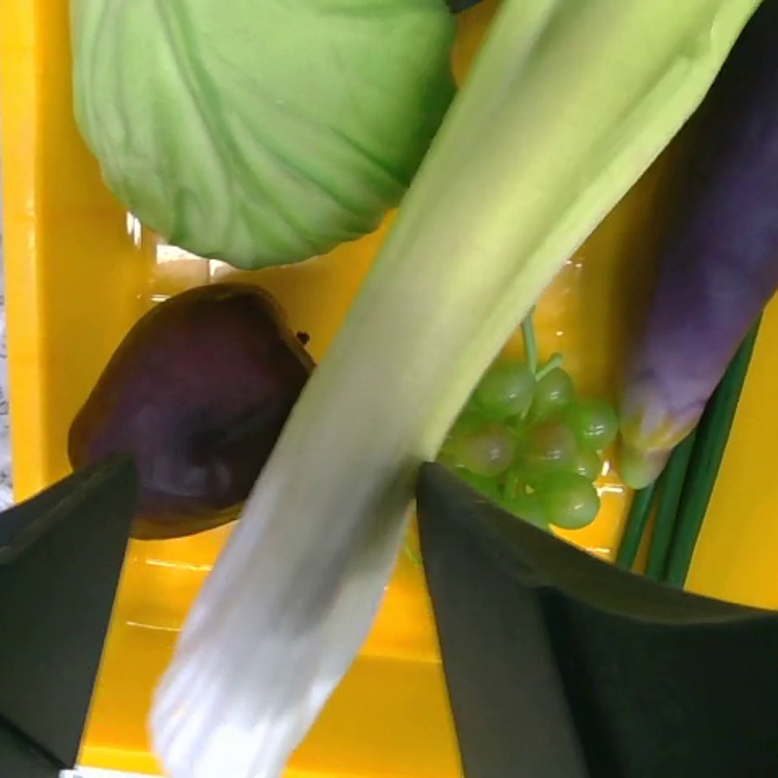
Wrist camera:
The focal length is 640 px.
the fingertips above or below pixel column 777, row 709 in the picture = Above.
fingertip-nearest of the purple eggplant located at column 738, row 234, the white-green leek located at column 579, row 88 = The white-green leek.
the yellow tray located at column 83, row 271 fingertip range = 10cm.
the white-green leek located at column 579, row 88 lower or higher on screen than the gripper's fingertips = Higher.
